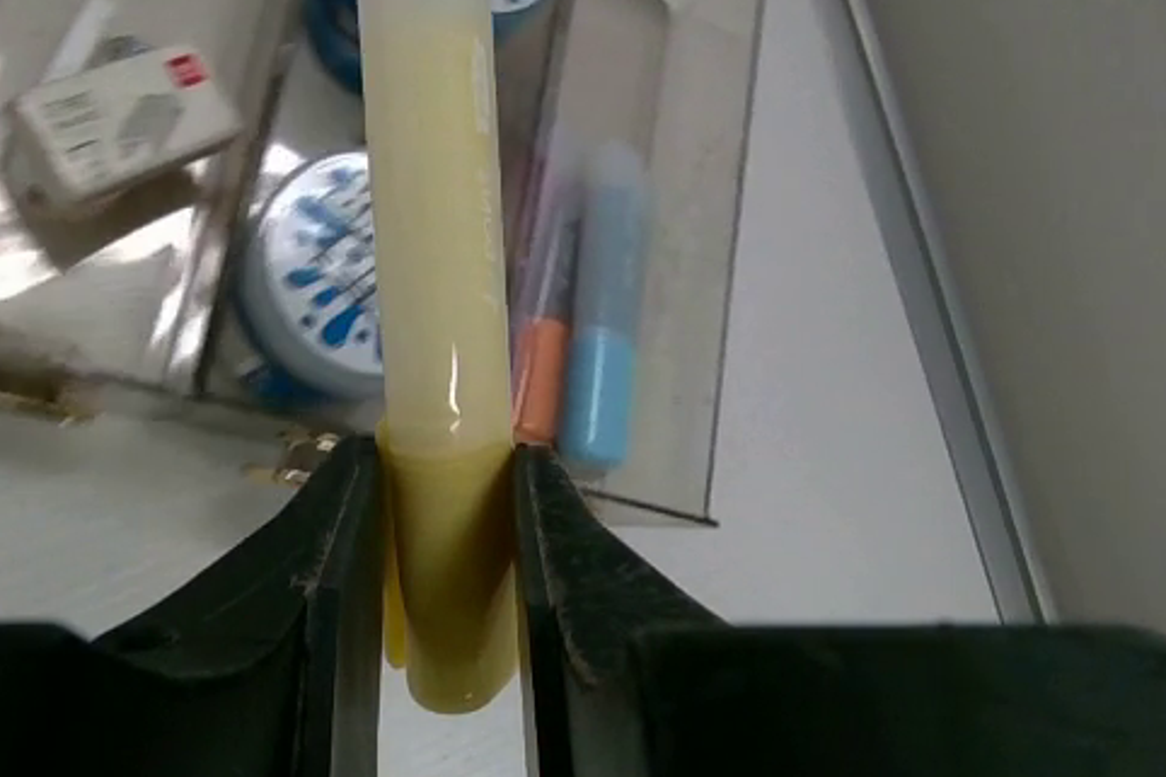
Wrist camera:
If this photo were rotated a quarter turn anticlockwise, which part would the white eraser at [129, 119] end up in, top or bottom?
Answer:
Bottom
After flipping this image so top swaps with bottom, is the white eraser on the left or right?
Answer:
Left
